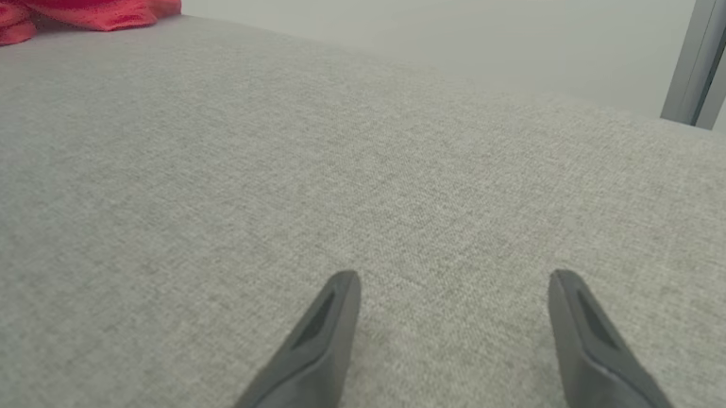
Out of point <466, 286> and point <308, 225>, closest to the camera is point <466, 286>.
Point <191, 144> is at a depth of 195mm.
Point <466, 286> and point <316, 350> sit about 49mm from each other.
